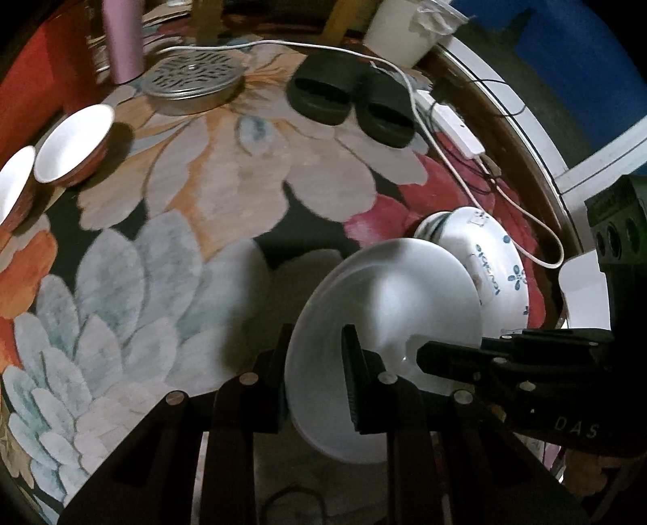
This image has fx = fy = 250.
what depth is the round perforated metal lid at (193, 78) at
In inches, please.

Roughly 8.2 in.

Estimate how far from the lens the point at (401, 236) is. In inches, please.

Depth: 10.8 in.

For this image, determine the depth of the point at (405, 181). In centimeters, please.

About 30.8 cm from the camera.

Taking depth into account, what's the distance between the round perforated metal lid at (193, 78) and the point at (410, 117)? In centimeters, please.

I get 31.1 cm.

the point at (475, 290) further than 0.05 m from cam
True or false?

true

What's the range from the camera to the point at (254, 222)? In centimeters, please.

Around 22.1 cm.

